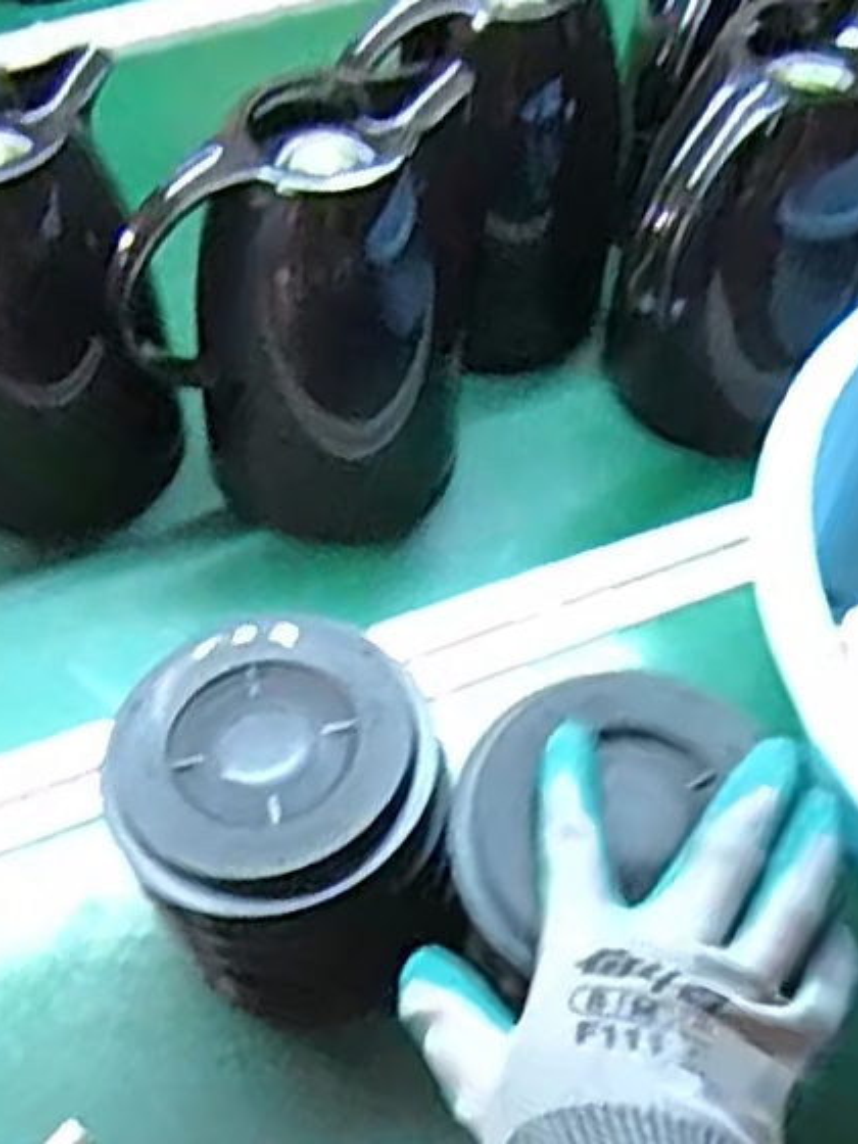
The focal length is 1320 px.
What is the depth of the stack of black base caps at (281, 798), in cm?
50.9
